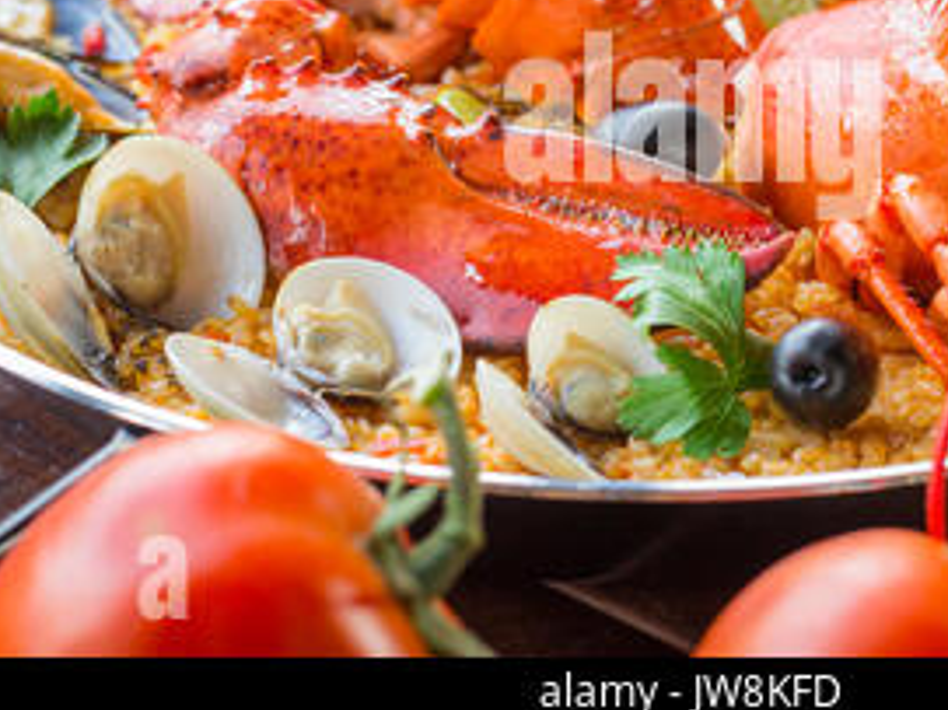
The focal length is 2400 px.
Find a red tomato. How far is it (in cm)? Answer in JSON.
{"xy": [197, 561], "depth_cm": 35.3}
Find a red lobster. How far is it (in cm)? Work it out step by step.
Pixel: (418, 173)
Opposite edges: (145, 68), (753, 278)
Span in pixels = sqrt((753 - 145)^2 + (278 - 68)^2) = 643 px
Actual span ≈ 13.5 cm
Distance from the camera = focal length * actual span / span in pixels = 2400 * 13.5 / 643 = 50.4 cm
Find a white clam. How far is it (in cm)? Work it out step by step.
Pixel: (169, 232)
Opposite edges: (92, 166), (257, 302)
Span in pixels = sqrt((257 - 92)^2 + (302 - 166)^2) = 214 px
Actual span ≈ 4.4 cm
Distance from the camera = focal length * actual span / span in pixels = 2400 * 4.4 / 214 = 49.3 cm
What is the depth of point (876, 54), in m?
0.531
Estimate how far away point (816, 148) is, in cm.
53.4
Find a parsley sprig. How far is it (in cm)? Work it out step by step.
Pixel: (690, 375)
Opposite edges: (683, 250), (704, 456)
Span in pixels = sqrt((704 - 683)^2 + (456 - 250)^2) = 207 px
Actual span ≈ 4.1 cm
Distance from the camera = focal length * actual span / span in pixels = 2400 * 4.1 / 207 = 47.5 cm
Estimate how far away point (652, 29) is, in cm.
58.1
